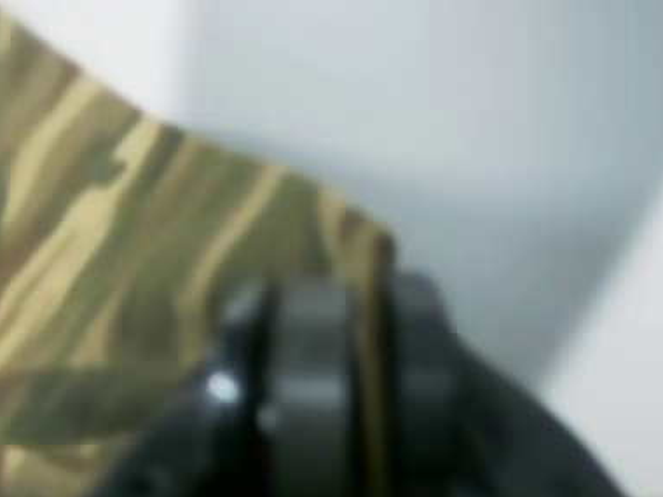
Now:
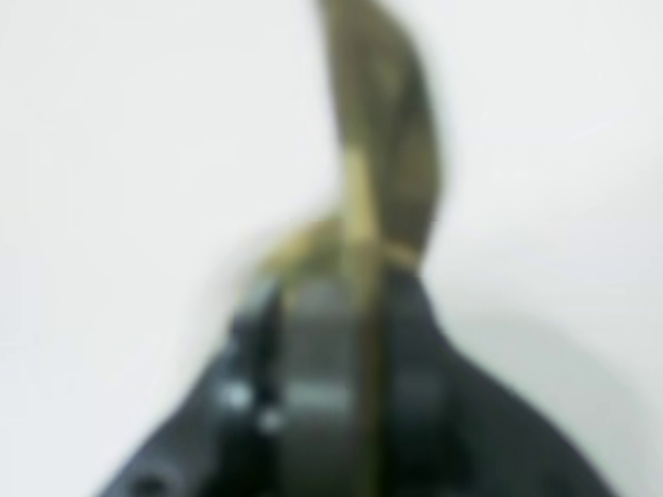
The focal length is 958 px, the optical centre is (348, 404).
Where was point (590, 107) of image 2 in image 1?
[65, 24]
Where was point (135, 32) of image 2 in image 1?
out of view
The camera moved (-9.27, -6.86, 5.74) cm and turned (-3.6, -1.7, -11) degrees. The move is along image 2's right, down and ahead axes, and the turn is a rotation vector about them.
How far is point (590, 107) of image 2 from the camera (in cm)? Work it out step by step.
In image 1: (65, 24)
Lens distortion: small
Corrected for the turn = (65, 24) rotated by (3.6, 1.7, 11) degrees = (173, -90)
Shift in x = 173 - 590 = -417 px
Pixels from centre = 173 - 348 = -175 px
Depth = (focal length * move right - pixels from centre * move ahead) / shift = (958 * (-9.27) - (-175) * 5.74) / (-417) = (-8880.66 - (-1004.5)) / (-417) = -7876.16 / (-417) = 18.9 cm
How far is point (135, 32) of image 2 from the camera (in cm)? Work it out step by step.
In image 1: out of view, so can't triangulate
Estimated depth: about 24.3 cm
